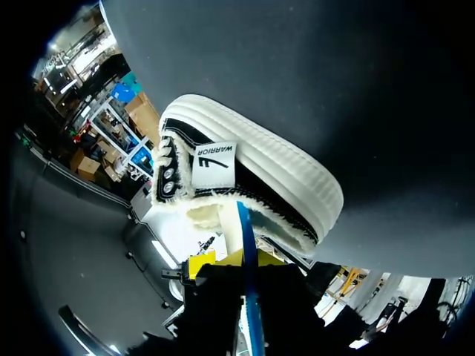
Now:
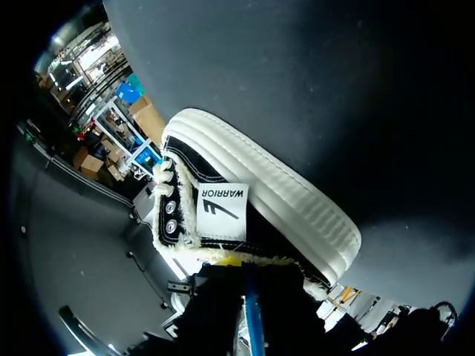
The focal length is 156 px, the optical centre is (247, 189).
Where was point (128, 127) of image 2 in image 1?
[123, 128]
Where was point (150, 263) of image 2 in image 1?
[149, 263]
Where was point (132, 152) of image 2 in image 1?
[128, 152]
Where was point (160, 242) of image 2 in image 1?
[158, 200]
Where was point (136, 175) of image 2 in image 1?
[132, 175]
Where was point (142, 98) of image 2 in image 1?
[137, 97]
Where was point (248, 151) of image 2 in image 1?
[235, 121]
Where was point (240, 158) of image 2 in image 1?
[229, 127]
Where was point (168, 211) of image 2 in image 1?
[166, 176]
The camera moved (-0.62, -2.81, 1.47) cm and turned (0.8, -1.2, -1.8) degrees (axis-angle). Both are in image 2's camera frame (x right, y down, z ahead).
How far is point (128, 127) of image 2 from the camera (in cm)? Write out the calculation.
In image 1: (123, 128)
Lens distortion: too large to triangulate
Depth ≈ 191.1 cm
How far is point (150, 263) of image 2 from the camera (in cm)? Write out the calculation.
In image 1: (149, 263)
Lens distortion: too large to triangulate
Depth ≈ 282.2 cm
